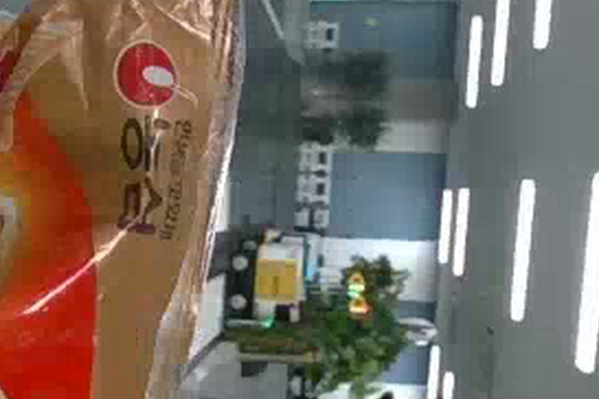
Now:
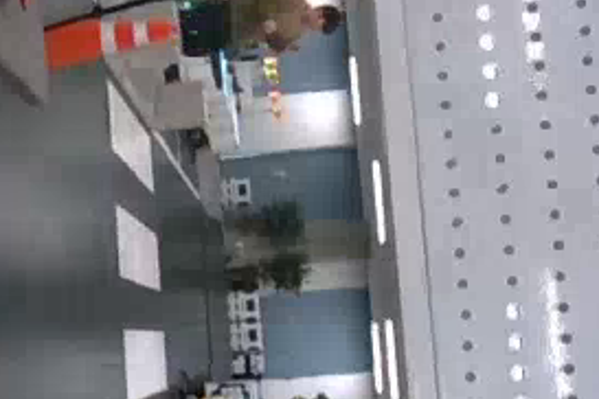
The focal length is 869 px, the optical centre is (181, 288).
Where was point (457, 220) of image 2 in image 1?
out of view
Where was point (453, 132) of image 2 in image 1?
out of view
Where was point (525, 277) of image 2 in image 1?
out of view
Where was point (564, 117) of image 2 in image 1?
out of view
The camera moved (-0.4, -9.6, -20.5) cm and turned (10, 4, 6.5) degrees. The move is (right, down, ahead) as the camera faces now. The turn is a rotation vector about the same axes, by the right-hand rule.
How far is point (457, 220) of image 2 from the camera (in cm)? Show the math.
Same point in image 1: out of view, so can't triangulate
Estimated depth ≈ 45.5 cm
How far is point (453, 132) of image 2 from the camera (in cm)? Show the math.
Same point in image 1: out of view, so can't triangulate
Estimated depth ≈ 45.7 cm
